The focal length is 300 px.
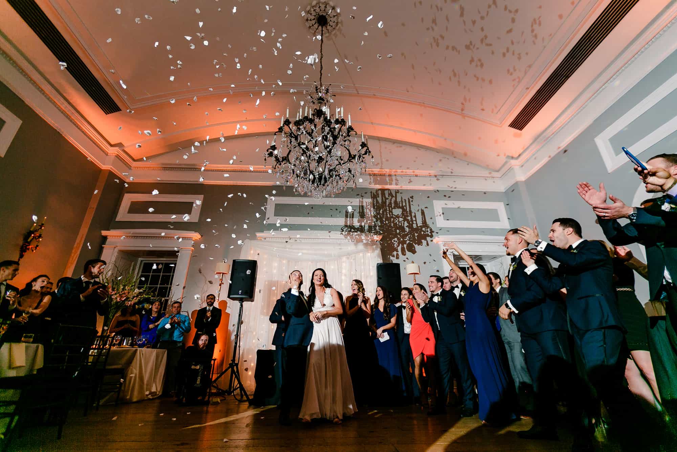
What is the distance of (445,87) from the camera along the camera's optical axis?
218 inches

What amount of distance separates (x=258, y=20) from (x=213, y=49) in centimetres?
95

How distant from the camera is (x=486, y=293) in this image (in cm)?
263

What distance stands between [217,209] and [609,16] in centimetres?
701

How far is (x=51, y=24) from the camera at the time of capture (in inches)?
164

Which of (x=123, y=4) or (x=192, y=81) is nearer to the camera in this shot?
(x=123, y=4)

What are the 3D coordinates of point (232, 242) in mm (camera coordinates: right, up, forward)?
(-2129, -334, 6051)

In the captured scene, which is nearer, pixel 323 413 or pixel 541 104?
pixel 323 413

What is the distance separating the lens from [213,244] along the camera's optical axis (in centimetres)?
601

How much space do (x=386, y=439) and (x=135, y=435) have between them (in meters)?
1.67

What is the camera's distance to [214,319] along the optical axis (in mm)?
4453

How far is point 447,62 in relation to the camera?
5109mm

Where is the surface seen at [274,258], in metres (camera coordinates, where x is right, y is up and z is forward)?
(-1.24, -0.64, 5.86)

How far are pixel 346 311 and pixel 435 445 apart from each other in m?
2.00

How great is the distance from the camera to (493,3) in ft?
14.0

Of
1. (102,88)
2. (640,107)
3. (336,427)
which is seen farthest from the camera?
(102,88)

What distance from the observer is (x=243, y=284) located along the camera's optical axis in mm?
5152

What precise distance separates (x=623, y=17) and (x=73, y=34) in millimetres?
7523

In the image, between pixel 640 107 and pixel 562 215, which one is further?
pixel 562 215

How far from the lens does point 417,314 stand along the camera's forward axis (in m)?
3.67

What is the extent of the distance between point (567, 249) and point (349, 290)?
13.5ft

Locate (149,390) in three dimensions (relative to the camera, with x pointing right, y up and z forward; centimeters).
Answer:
(-249, -215, 395)

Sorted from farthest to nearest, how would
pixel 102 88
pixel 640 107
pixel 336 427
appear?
pixel 102 88, pixel 640 107, pixel 336 427
